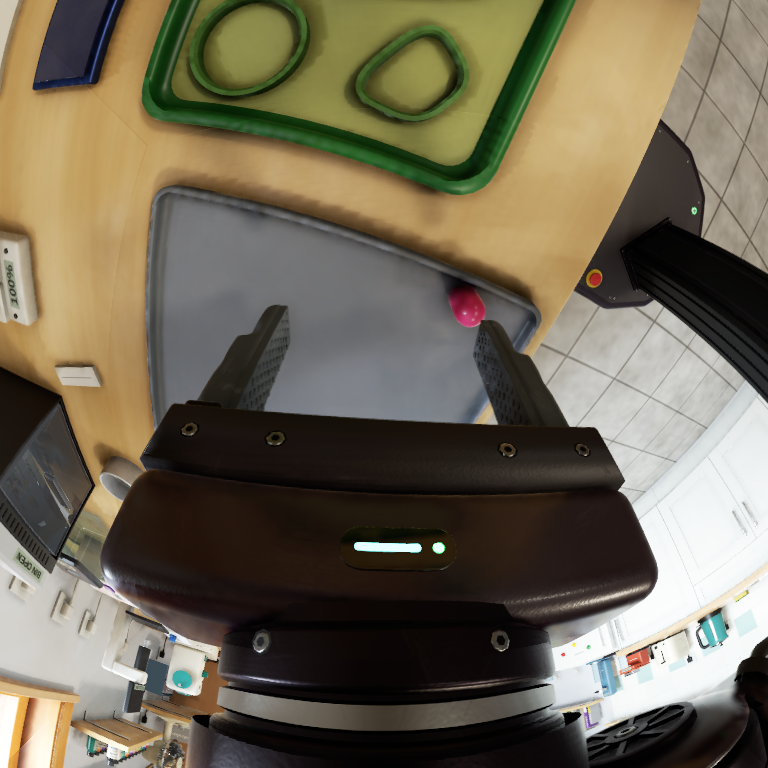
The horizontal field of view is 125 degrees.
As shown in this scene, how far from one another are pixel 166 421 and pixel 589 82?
0.25 m

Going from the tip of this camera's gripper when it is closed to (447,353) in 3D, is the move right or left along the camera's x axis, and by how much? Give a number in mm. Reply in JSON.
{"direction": "right", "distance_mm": 42}

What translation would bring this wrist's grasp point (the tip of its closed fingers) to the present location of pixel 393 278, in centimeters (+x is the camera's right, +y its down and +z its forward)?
(0.5, -3.6, 3.7)

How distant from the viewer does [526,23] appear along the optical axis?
10.1cm

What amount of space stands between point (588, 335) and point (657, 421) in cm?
76.6

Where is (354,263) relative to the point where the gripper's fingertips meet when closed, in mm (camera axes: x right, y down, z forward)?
(-17, -44, 31)

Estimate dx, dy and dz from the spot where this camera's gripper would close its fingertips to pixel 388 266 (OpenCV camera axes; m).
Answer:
(0.003, -0.042, 0.032)

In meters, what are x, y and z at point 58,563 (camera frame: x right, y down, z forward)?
(-0.529, 0.292, 0.341)

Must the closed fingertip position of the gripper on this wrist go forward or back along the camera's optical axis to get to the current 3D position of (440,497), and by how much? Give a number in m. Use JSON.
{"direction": "back", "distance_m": 0.099}

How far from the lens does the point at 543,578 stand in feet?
0.16

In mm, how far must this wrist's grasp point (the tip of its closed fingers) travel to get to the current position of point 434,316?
62

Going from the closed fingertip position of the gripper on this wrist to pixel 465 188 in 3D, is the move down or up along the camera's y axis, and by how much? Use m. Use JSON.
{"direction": "up", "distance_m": 0.072}

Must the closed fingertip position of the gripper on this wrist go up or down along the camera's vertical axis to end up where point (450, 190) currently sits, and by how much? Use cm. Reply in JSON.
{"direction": "up", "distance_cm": 7.1}

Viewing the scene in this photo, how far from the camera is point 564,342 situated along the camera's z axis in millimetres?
1116

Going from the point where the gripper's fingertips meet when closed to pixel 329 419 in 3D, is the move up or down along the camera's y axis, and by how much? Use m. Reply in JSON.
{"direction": "down", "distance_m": 0.033}

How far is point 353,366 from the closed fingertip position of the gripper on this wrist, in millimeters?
78

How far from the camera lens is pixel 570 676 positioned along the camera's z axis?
200.0cm

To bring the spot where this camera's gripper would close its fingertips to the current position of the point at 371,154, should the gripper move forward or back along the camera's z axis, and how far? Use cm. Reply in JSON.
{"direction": "back", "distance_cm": 1.8}

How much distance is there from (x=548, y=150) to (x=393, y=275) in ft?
0.39

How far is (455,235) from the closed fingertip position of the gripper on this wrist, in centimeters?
7.7
